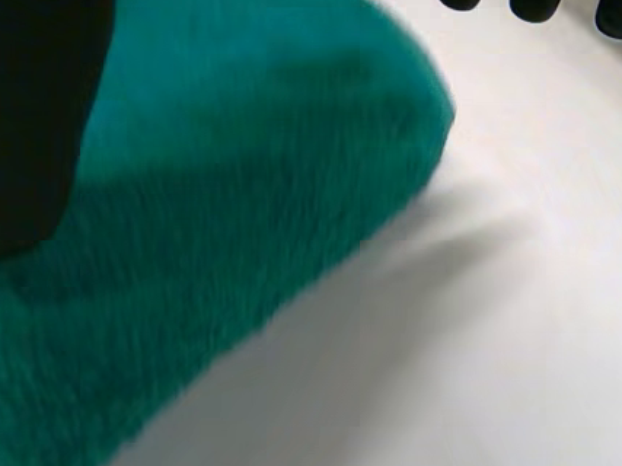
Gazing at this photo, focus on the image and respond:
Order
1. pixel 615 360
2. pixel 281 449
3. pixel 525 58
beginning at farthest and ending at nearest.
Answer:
pixel 525 58 > pixel 615 360 > pixel 281 449

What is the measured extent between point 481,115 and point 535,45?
0.667 feet

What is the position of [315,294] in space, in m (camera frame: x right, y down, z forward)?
(0.002, 0.020, 0.186)

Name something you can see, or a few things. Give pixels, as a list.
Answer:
- towel (200, 203)

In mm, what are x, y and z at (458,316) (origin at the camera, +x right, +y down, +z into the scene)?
(53, 30, 203)

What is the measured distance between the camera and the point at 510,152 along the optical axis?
1.009 feet

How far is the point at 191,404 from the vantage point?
147 mm

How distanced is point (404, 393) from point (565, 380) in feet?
0.23

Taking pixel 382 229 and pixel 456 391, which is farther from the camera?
pixel 382 229

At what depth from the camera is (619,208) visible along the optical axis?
313 mm

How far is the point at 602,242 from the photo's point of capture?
28.0 centimetres

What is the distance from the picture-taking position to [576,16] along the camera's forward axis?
0.63 m

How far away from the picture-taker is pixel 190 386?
0.15m

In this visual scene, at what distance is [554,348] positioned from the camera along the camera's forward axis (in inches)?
8.29

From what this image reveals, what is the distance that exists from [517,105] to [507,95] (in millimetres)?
11

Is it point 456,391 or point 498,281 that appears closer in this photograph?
point 456,391

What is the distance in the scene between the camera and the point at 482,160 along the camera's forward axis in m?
0.29

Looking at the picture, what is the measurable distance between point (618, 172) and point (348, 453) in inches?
11.35
